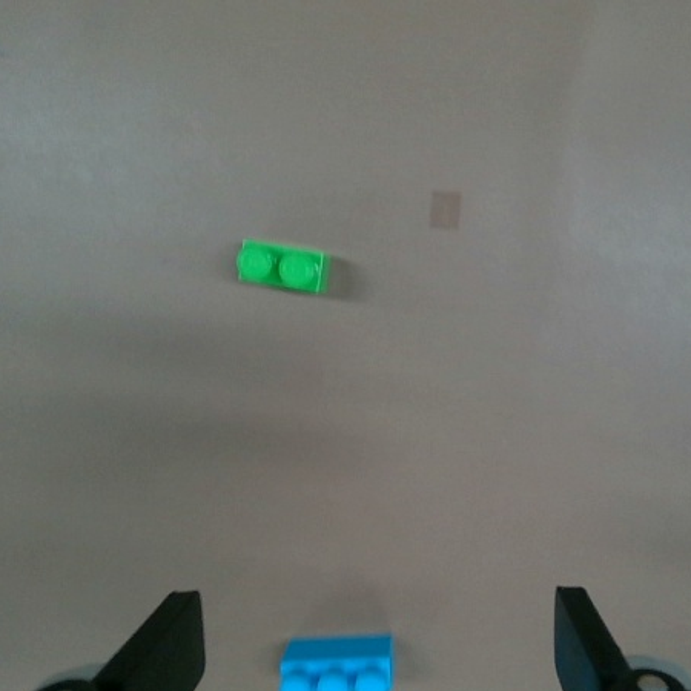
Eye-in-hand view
**Question:** Give me the fingertip distance to the block seen at (330, 668).
**Answer:** 39.6 cm

